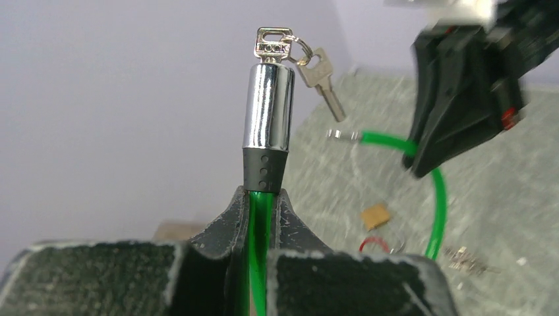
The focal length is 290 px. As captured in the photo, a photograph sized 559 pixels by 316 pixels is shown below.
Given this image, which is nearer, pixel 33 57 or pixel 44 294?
pixel 44 294

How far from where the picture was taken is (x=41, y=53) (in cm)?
46.9

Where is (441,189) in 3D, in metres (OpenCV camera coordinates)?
(0.169, 0.031, 0.293)

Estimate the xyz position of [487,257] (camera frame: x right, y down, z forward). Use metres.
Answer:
(0.368, 0.173, 0.497)

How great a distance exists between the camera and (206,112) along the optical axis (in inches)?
27.79

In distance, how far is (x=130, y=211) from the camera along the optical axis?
64.6cm

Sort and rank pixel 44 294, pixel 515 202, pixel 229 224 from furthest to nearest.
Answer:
1. pixel 515 202
2. pixel 229 224
3. pixel 44 294

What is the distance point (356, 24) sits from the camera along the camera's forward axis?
2.942 feet

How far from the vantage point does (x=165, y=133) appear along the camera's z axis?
650 millimetres

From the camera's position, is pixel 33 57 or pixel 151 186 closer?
pixel 33 57

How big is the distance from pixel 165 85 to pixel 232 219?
23.66 inches

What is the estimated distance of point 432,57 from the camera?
0.800 ft

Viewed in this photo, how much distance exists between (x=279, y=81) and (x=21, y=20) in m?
0.55

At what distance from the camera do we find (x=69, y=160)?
0.54 meters

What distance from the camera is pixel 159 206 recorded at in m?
0.69

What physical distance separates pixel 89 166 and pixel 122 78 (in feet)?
0.62

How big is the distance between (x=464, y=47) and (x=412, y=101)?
25.26 inches

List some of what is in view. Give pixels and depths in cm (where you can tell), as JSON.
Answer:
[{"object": "spare key", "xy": [326, 82]}, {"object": "brass padlock", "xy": [374, 216], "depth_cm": 62.0}]
